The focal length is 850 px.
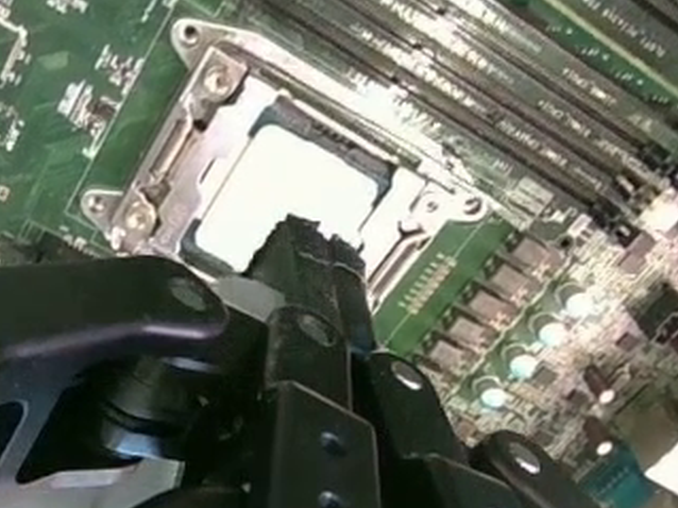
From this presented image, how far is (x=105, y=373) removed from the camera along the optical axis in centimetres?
10.0

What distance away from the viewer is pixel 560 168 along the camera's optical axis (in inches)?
9.80

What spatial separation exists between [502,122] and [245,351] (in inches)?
5.82

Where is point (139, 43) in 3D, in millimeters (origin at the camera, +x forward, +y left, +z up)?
(224, 53, 56)

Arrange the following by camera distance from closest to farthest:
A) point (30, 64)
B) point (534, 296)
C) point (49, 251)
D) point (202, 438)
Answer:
point (202, 438) → point (30, 64) → point (49, 251) → point (534, 296)

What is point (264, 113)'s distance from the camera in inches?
9.04

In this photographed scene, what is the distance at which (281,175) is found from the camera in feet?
0.772

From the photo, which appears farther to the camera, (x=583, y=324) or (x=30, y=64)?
(x=583, y=324)

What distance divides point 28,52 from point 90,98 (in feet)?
0.065

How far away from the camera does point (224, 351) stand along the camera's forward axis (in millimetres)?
111

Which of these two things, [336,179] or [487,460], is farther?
[336,179]

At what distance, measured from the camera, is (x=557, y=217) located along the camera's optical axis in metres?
0.258

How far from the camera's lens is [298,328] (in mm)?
122

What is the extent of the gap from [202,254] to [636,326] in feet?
0.458

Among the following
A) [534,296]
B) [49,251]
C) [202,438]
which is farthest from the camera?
[534,296]

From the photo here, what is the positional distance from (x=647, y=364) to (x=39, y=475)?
23.3 cm

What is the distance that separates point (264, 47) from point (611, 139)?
99 millimetres

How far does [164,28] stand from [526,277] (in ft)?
0.419

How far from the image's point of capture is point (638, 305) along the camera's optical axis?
274 millimetres

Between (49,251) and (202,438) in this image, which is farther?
(49,251)

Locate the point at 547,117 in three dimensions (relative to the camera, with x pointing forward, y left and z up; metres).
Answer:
(0.241, -0.056, 0.037)

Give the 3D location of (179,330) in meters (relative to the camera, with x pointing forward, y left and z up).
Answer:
(0.102, 0.020, -0.009)

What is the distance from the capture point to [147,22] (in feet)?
0.727
